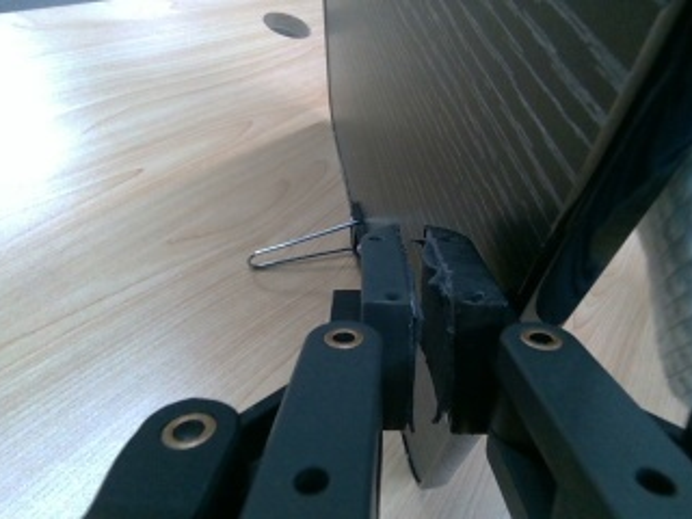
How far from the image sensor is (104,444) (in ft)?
0.670

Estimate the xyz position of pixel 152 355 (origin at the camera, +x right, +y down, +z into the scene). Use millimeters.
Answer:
(-95, 47, 233)

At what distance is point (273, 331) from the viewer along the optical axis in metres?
0.260

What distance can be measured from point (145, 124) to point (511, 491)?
0.337m

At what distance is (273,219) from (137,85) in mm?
158

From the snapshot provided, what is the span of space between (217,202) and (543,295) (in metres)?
0.259

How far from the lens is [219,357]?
0.242 m

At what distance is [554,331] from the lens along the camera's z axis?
74mm

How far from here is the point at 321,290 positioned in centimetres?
28.6

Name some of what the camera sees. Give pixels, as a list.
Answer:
- thin wire clip (301, 247)

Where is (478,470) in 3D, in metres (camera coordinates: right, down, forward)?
(0.070, 0.111, 0.243)

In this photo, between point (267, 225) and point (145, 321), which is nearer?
point (145, 321)

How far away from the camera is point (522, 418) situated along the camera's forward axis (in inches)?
2.58

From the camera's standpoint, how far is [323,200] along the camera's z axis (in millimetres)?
336

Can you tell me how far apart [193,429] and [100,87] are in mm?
355

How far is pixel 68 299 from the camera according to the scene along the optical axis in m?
0.240

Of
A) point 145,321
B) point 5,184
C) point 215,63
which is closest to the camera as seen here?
point 145,321

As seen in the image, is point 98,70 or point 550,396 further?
point 98,70
